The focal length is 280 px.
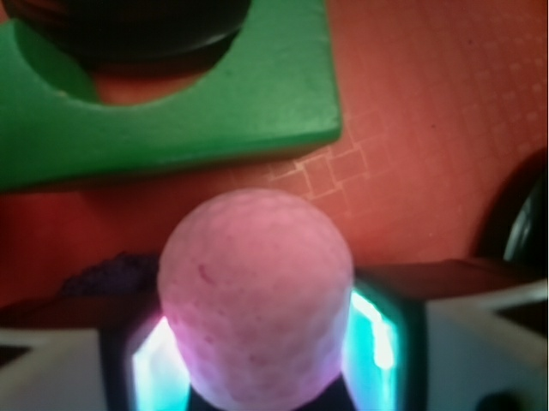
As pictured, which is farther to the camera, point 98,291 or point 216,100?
point 98,291

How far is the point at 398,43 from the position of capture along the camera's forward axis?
72 mm

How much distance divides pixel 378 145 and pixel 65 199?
8.1cm

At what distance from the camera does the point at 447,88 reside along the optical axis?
2.93 inches

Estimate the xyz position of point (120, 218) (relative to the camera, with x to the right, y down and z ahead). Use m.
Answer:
(-0.035, 0.002, 0.070)

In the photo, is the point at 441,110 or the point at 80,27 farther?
the point at 441,110

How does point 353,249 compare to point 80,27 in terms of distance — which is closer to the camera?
point 80,27

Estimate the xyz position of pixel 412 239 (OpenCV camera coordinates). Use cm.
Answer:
(4.2, 0.8, 7.6)

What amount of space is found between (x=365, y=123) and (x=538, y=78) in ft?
0.21

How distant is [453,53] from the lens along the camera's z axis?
74 mm

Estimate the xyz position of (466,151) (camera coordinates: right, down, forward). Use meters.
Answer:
(0.058, -0.016, 0.076)

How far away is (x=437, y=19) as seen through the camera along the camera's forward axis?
73 mm

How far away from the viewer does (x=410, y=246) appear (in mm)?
76

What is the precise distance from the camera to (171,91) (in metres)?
0.07

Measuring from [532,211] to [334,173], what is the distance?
0.172ft

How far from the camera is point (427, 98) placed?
74 millimetres

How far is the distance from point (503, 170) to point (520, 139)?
0.01 m

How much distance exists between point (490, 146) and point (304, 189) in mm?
57

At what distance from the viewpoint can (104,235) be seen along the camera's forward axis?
7.0 centimetres

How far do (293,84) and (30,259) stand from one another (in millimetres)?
77

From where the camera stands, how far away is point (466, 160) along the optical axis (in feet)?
0.25
